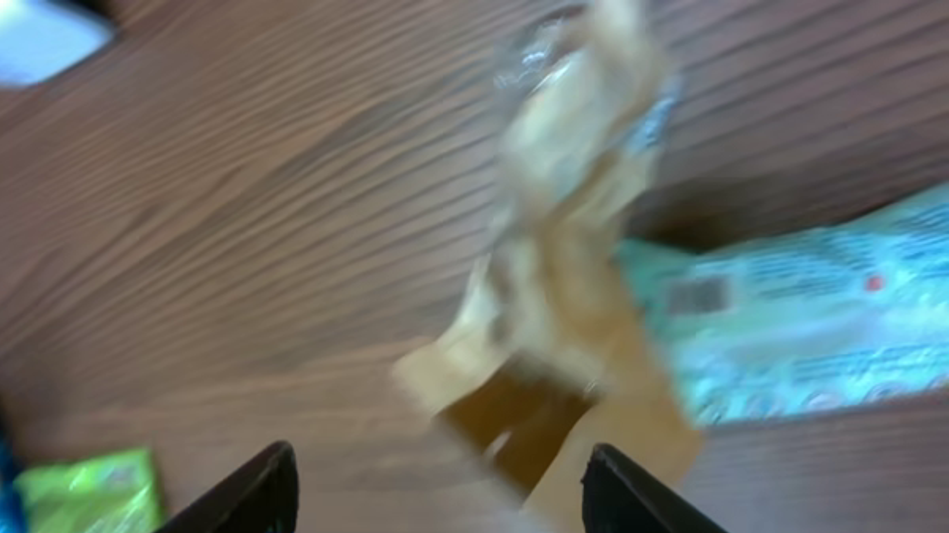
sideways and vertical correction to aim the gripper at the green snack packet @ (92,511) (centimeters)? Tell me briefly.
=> Move 26.1 centimetres to the left and 24.4 centimetres down.
